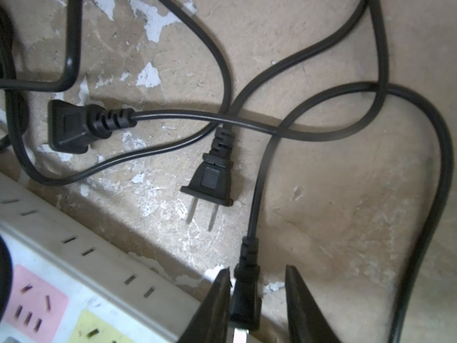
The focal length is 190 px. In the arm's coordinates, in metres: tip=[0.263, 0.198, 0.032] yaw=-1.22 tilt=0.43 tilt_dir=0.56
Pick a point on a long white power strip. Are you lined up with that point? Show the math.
Long white power strip: at (85, 294)
Spot straight below the gripper: (259, 264)
Error right in the image ≈ -0.088 m
Error up in the image ≈ -0.009 m
Image right, in the arm's axes = (cos(yaw), sin(yaw)) = (cos(-1.22), sin(-1.22)) = (0.344, -0.939)
Image up, in the arm's axes = (-sin(yaw), cos(yaw)) = (0.939, 0.344)
Move = error right * image right + error up * image up = -0.088 * (0.344, -0.939) + (-0.009) * (0.939, 0.344) = (-0.039, 0.080) m
Goal = tip + move = (0.263, 0.198) + (-0.039, 0.080) = (0.224, 0.278) m
Length of the move = sqrt((-0.039)^2 + 0.080^2) = 0.089 m
Lined up (within 0.02 m)? 0.089 >= 0.02, so no
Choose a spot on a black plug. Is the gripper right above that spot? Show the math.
Black plug: at (79, 125)
Spot straight below the gripper: (259, 264)
Error right in the image ≈ -0.099 m
Error up in the image ≈ 0.072 m
Image right, in the arm's axes = (cos(yaw), sin(yaw)) = (cos(-1.22), sin(-1.22)) = (0.344, -0.939)
Image up, in the arm's axes = (-sin(yaw), cos(yaw)) = (0.939, 0.344)
Move = error right * image right + error up * image up = -0.099 * (0.344, -0.939) + 0.072 * (0.939, 0.344) = (0.034, 0.118) m
Goal = tip + move = (0.263, 0.198) + (0.034, 0.118) = (0.297, 0.316) m
Length of the move = sqrt(0.034^2 + 0.118^2) = 0.123 m
Lined up (within 0.02 m)? 0.123 >= 0.02, so no
